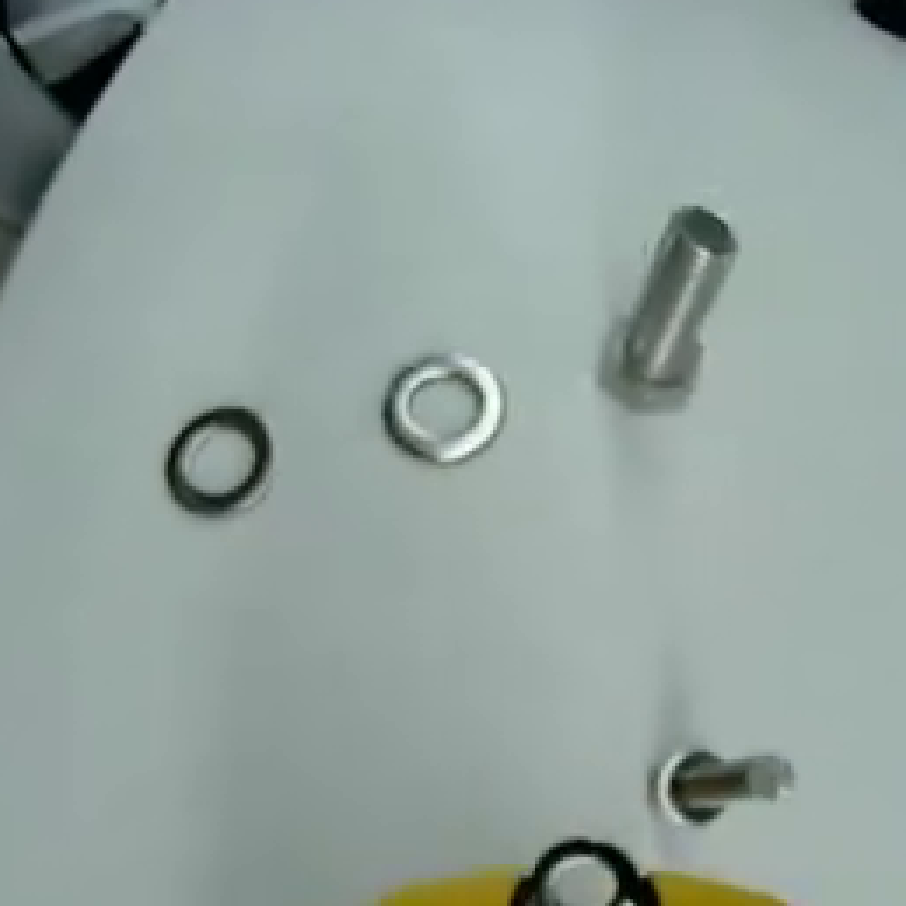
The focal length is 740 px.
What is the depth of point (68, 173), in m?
0.234
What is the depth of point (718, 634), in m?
0.202
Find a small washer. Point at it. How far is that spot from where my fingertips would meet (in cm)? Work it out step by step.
Where the fingertips would meet: at (583, 891), depth ≈ 12.5 cm
Small washer: at (446, 369), depth ≈ 21.6 cm
Forward = object depth − fingertip depth = 21.6 − 12.5 = 9.1 cm
Right of the fingertips ≈ -3.8 cm
Down from the fingertips ≈ -11.7 cm
Straight-line distance = √(forward² + right² + down²) = √(9.1² + (-3.8)² + (-11.7)²) = 15.3 cm
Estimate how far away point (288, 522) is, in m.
0.197
